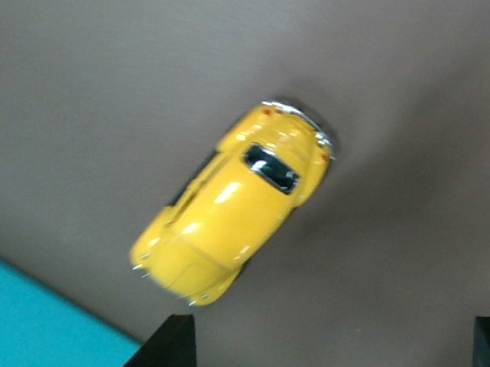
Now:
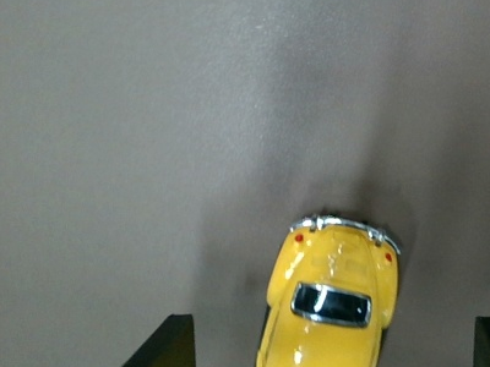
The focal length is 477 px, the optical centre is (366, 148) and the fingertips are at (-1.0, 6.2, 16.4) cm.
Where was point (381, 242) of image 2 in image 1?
[323, 145]
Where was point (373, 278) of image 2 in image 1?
[306, 165]
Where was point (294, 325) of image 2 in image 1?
[238, 167]
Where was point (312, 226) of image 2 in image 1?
[280, 109]
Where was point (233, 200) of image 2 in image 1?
[229, 61]
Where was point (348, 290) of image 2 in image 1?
[287, 164]
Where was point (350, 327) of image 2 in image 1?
[277, 188]
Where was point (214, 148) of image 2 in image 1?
[238, 21]
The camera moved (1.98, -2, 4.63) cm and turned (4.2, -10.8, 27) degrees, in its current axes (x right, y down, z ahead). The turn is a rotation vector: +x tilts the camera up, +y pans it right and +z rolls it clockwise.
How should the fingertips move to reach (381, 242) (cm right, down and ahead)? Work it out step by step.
Match in image 1: (323, 145)
Lens distortion: small
Corrected for the turn = (323, 145) rotated by (-4.2, 10.8, -27) degrees = (421, 178)
Shift in y = 178 - 242 = -64 px
Pixels from centre = 178 - 148 = 30 px
Depth = (focal length · move down - pixels from centre · move ahead) / shift = (477 · (-2) - 30 · 4.63) / (-64) = (-954 - 138.9) / (-64) = -1092.9 / (-64) = 17.1 cm
Right of the camera = (x - centre x) · depth / focal length = (381 - 366) · 17.1 / 477 = 0.5 cm
Down from the camera = (y - centre y) · depth / focal length = (242 - 148) · 17.1 / 477 = 3.4 cm
Offset = (right, down, depth) - fingertips = (0.5, 3.4, 17.1) - (-1.0, 6.2, 16.4) = (1.5, -2.8, 0.7) cm
Would the fingertips close on that exact spot? no
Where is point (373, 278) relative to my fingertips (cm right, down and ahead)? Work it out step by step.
Match in image 1: (306, 165)
Lens distortion: small
Corrected for the turn = (306, 165) rotated by (-4.2, 10.8, -27) degrees = (415, 203)
Shift in y = 203 - 278 = -75 px
Pixels from centre = 203 - 148 = 55 px
Depth = (focal length · move down - pixels from centre · move ahead) / shift = (477 · (-2) - 55 · 4.63) / (-75) = (-954 - 254.65) / (-75) = -1208.65 / (-75) = 16.1 cm
Right of the camera = (x - centre x) · depth / focal length = (373 - 366) · 16.1 / 477 = 0.2 cm
Down from the camera = (y - centre y) · depth / focal length = (278 - 148) · 16.1 / 477 = 4.4 cm
Offset = (right, down, depth) - fingertips = (0.2, 4.4, 16.1) - (-1.0, 6.2, 16.4) = (1.2, -1.8, -0.3) cm
Would the fingertips close on that exact spot? no
